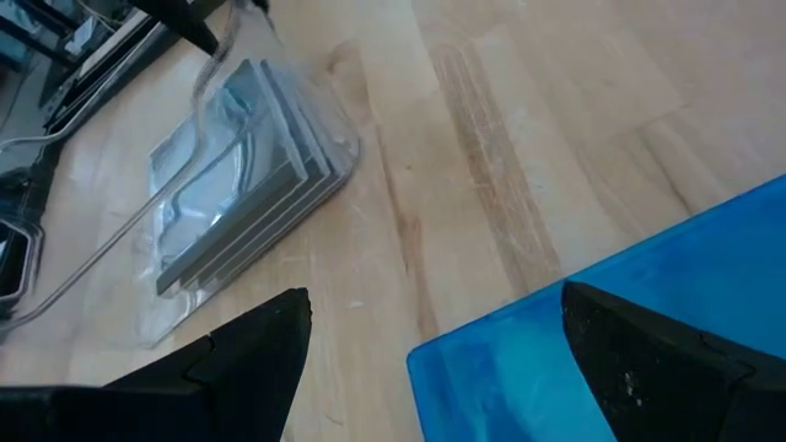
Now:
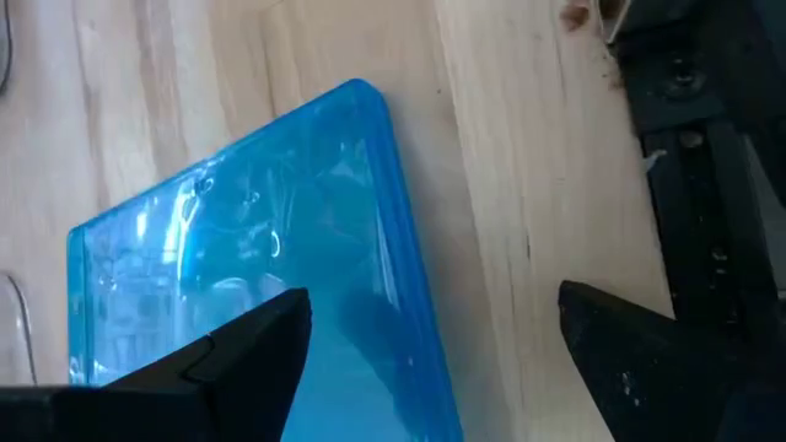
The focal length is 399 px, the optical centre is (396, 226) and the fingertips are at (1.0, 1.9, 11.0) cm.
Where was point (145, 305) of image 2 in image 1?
out of view
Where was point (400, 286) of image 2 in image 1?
out of view
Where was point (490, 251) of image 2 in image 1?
out of view
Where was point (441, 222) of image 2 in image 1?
out of view
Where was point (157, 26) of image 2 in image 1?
[496, 157]
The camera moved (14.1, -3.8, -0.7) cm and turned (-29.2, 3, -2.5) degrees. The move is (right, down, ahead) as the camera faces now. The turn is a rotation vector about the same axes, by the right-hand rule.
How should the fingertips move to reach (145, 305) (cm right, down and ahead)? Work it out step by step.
Match in image 1: out of view, so can't triangulate
Estimated depth ≈ 17.1 cm
Right of the camera = (x − centre x) × depth / focal length = (145 − 396) × 17.1 / 399 = -10.8 cm
Down from the camera = (y − centre y) × depth / focal length = (305 − 226) × 17.1 / 399 = 3.4 cm
Offset = (right, down, depth) − fingertips = (-10.8, 3.4, 17.1) − (1.0, 1.9, 11.0) = (-11.8, 1.5, 6.1) cm
Between the fingers? no
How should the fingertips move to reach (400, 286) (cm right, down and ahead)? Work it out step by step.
Match in image 1: out of view, so can't triangulate
Estimated depth ≈ 11.2 cm
Right of the camera = (x − centre x) × depth / focal length = (400 − 396) × 11.2 / 399 = 0.1 cm
Down from the camera = (y − centre y) × depth / focal length = (286 − 226) × 11.2 / 399 = 1.7 cm
Offset = (right, down, depth) − fingertips = (0.1, 1.7, 11.2) − (1.0, 1.9, 11.0) = (-0.9, -0.2, 0.2) cm
Between the fingers? yes
